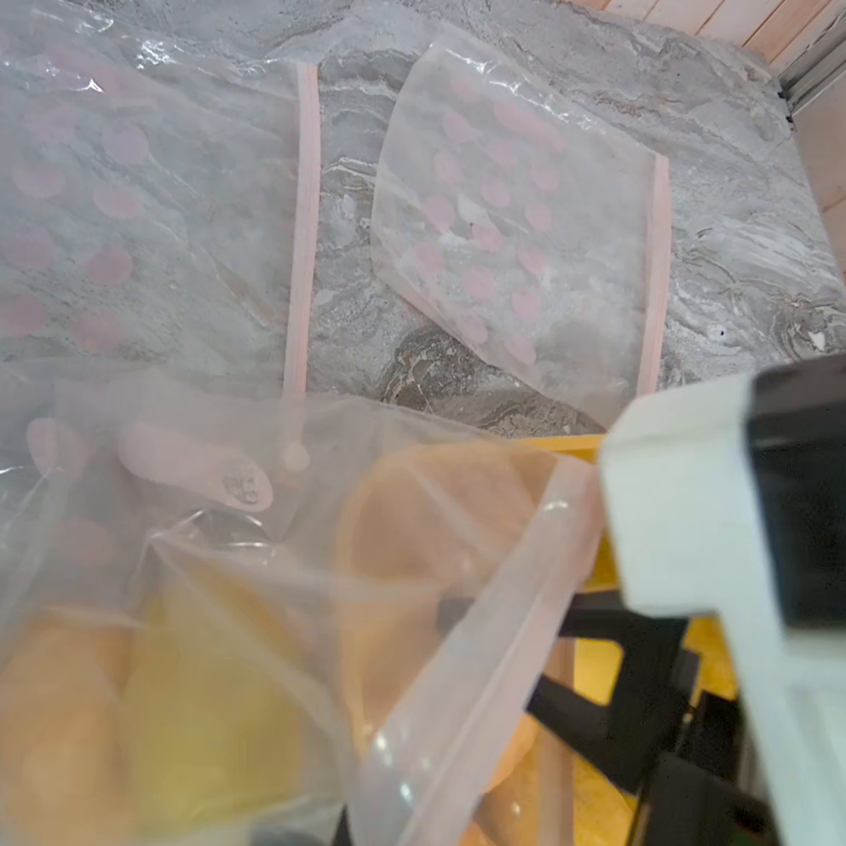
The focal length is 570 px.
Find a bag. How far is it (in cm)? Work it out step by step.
Position in the image: (523, 215)
Endpoints: (385, 139), (666, 316)
Span in pixels = sqrt((666 - 385)**2 + (316 - 139)**2) = 332 px
Actual span ~ 24.6 cm
Depth = focal length * actual span / span in pixels = 570 * 24.6 / 332 = 42.2 cm
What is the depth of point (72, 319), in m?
0.299
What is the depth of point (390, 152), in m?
0.395
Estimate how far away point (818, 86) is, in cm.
61.1
